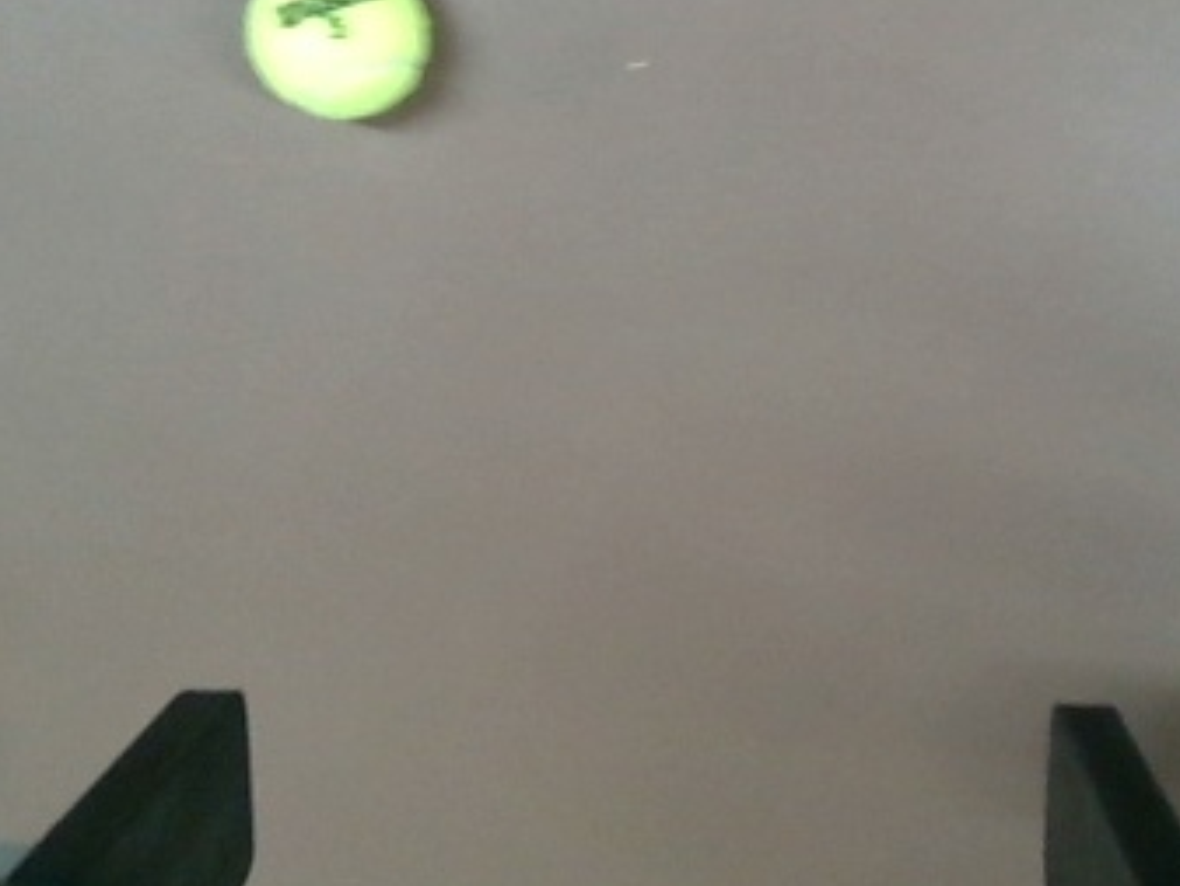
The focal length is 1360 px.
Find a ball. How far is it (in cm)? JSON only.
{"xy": [330, 22], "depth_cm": 53.2}
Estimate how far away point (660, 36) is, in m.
0.59
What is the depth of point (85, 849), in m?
0.12
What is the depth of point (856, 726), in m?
0.65
